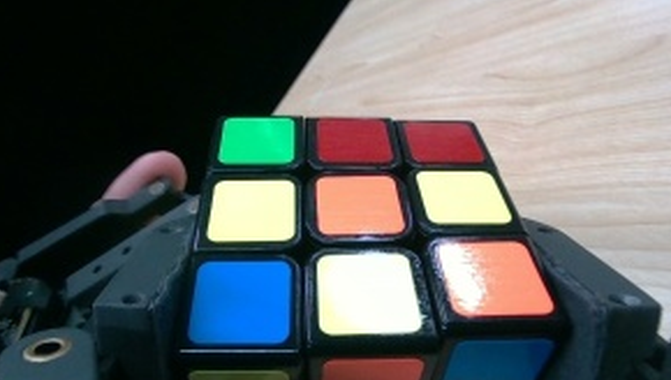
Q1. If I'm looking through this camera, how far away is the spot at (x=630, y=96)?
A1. About 9 in.

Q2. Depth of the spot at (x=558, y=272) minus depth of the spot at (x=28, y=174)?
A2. About -30 in.

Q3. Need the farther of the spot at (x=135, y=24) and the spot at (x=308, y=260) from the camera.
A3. The spot at (x=135, y=24).

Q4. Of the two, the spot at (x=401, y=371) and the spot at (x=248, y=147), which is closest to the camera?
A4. The spot at (x=401, y=371).

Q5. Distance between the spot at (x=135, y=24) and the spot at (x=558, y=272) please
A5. About 41 in.

